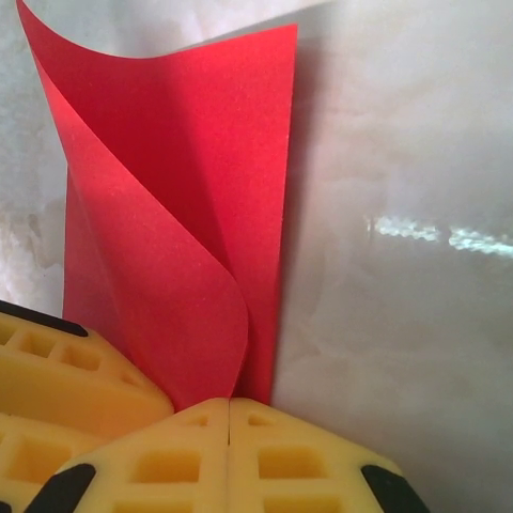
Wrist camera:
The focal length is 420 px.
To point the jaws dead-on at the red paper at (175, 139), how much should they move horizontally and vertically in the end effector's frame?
Left by 13mm and up by 56mm.

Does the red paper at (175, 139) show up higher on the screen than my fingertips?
Yes.

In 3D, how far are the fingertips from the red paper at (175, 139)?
About 64mm.

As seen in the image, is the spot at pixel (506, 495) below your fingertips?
Yes.

